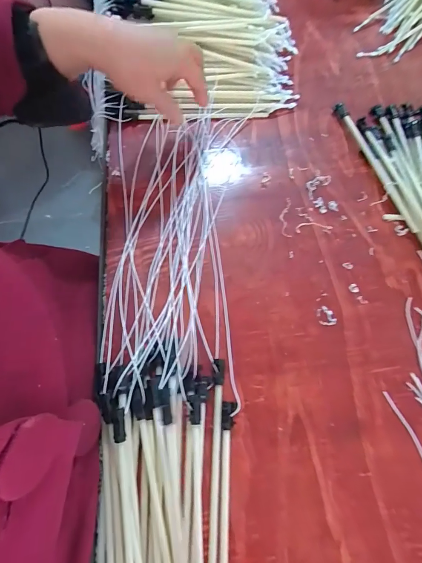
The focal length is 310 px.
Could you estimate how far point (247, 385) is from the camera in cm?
31.0

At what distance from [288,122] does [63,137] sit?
2.845 ft

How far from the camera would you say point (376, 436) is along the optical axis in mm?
302

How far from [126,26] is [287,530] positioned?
1.499ft

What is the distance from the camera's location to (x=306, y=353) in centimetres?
32.1

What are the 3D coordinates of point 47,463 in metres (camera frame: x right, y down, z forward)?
(-0.092, 0.100, 0.178)

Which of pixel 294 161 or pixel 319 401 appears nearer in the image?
pixel 319 401

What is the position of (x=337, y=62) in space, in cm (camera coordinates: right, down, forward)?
(19.0, -33.1, 45.2)

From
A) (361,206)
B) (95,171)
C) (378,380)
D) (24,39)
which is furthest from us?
(95,171)

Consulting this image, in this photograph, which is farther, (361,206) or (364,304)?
(361,206)

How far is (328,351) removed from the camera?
32.2 centimetres

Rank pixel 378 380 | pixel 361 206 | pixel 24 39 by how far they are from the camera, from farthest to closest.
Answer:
pixel 361 206
pixel 378 380
pixel 24 39

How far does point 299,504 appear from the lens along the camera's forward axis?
283 millimetres

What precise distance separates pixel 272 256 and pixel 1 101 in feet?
1.028

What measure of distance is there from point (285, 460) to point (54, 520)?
185 mm

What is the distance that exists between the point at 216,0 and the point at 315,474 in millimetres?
559

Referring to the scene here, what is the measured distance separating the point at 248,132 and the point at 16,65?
27.6 centimetres

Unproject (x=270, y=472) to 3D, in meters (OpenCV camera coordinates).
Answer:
(0.049, 0.161, 0.287)

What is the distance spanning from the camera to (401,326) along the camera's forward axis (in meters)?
0.333

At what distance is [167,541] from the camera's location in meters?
0.261

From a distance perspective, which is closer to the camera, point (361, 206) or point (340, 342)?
point (340, 342)

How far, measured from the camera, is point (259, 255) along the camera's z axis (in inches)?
13.87

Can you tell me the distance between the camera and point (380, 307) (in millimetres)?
338
